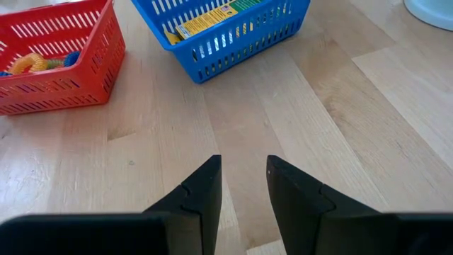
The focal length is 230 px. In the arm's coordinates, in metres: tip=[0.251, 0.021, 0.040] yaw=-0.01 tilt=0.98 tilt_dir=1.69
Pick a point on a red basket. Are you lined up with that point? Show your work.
Red basket: pixel (54, 30)
Where the gripper would land, going straight down: (257, 201)
Gap right in the picture ≈ -0.215 m
Gap up in the picture ≈ 0.191 m
Picture right, in the arm's axes = (cos(yaw), sin(yaw)) = (cos(-0.01), sin(-0.01)) = (1.000, -0.010)
Picture up, in the arm's axes = (-sin(yaw), cos(yaw)) = (0.010, 1.000)
Move = gap right × picture right + gap up × picture up = -0.215 × (1.000, -0.010) + 0.191 × (0.010, 1.000) = (-0.213, 0.193) m
Target = tip + move = (0.251, 0.021) + (-0.213, 0.193) = (0.038, 0.214) m
Distance to move = √((-0.213)² + 0.193²) = 0.287 m
Lined up (within 0.02 m)? 0.287 ≥ 0.02, so no
